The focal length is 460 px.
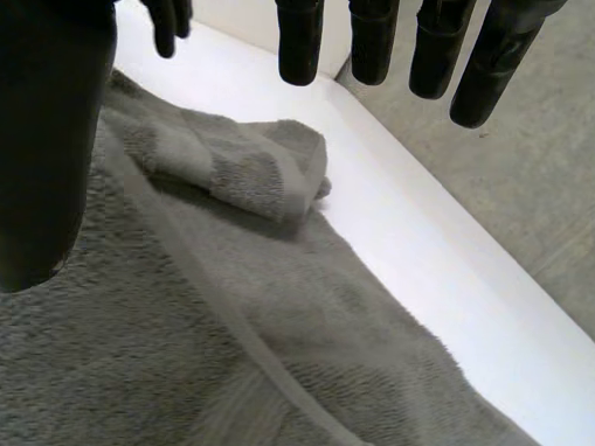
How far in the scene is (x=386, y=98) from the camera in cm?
90.2

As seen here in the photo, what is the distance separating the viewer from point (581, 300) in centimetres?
61.3

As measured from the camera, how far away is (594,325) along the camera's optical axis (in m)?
0.60

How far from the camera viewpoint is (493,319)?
527mm

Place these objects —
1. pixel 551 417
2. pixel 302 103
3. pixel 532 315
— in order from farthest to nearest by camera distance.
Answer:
pixel 302 103 → pixel 532 315 → pixel 551 417

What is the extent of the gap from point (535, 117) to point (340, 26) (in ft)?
1.41

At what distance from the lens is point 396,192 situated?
0.68 meters

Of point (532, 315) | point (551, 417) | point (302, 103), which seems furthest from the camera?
point (302, 103)

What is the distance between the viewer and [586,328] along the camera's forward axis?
60.4 centimetres

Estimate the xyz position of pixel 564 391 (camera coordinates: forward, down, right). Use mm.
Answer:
(478, 176, 277)

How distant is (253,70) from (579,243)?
55.9 centimetres

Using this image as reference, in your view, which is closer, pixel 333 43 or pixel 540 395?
pixel 540 395

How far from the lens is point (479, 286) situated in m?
0.57

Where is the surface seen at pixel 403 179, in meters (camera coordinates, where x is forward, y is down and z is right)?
(0.727, -0.069, 0.166)

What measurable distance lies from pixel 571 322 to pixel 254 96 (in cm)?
54.1

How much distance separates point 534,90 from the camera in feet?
2.26

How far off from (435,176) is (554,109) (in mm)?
205

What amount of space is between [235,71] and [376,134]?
0.893 ft

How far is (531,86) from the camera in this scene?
69.3 cm

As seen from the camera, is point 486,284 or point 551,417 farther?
point 486,284

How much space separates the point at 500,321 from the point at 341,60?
650 mm

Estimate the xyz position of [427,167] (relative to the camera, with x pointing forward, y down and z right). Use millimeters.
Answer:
(810, -97, 226)

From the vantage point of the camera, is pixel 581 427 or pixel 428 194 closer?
pixel 581 427
